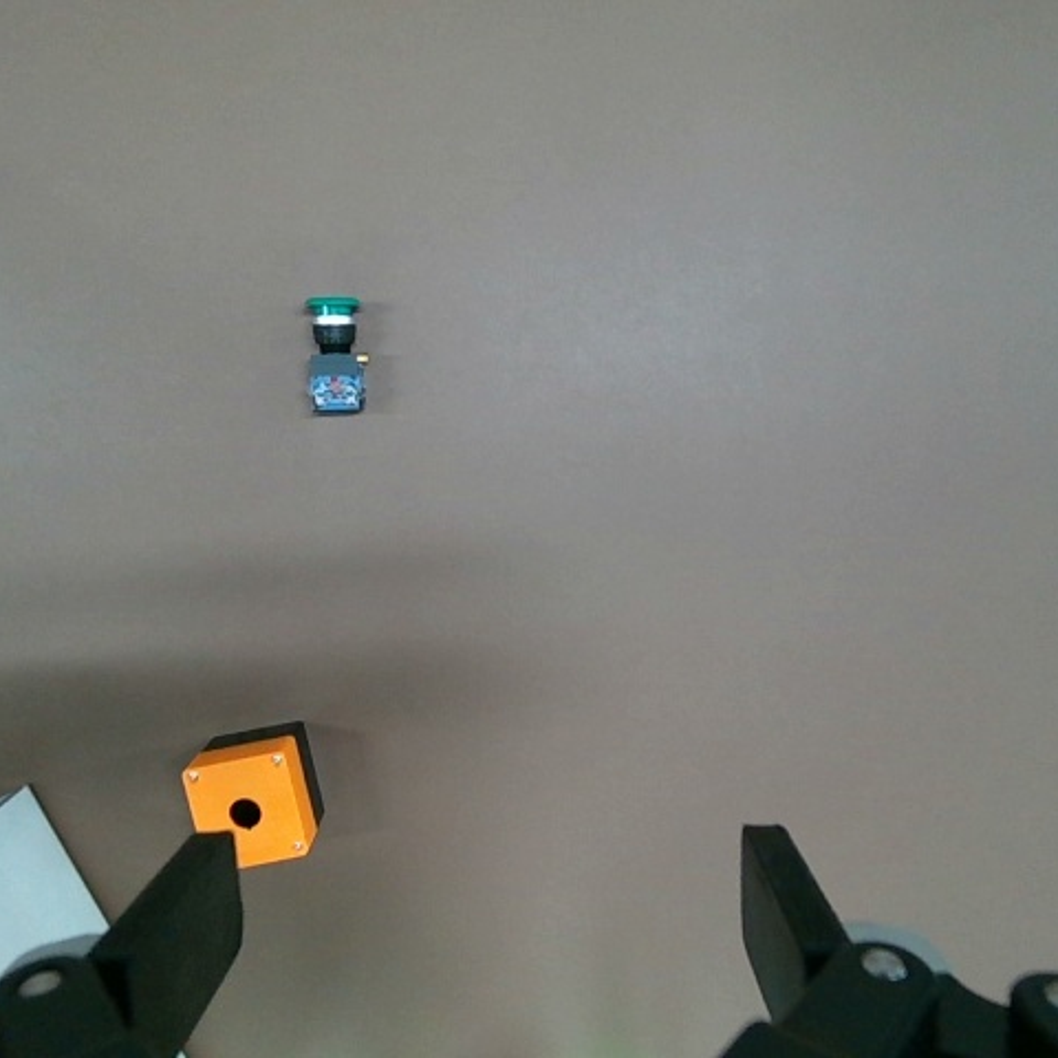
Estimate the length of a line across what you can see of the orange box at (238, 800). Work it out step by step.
True span ≈ 8.8 cm
Opposite edges: (190, 810), (318, 785)
Apparent span = √((318 − 190)² + (810 − 785)²) = 130 px
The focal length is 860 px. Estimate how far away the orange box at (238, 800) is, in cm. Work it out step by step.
Depth = focal length × true span / apparent span = 860 × 8.8 / 130 = 58.2 cm
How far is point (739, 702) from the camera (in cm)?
67.0
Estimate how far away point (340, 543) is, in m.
0.634
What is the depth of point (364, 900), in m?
0.673
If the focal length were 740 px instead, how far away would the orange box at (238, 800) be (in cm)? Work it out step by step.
Depth = focal length × true span / apparent span = 740 × 8.8 / 130 = 50.1 cm
